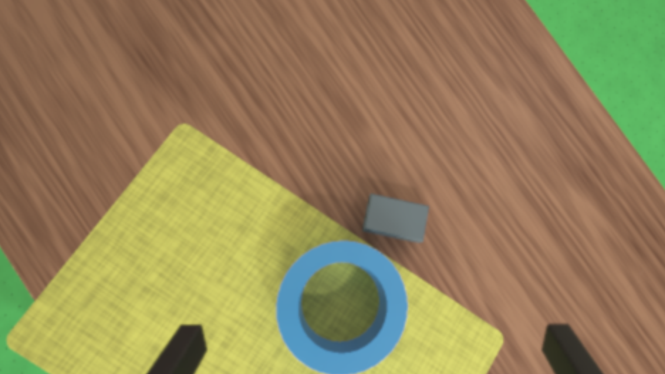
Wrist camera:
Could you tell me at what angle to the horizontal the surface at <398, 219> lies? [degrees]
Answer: about 0°
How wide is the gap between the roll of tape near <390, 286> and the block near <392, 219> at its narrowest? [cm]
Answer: about 1.6 cm
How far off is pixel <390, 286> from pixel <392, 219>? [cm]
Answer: about 6.7 cm
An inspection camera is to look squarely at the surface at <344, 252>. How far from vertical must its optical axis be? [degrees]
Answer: about 0°
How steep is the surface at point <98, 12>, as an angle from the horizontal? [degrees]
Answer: about 0°
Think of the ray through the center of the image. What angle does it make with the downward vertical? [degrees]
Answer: about 11°
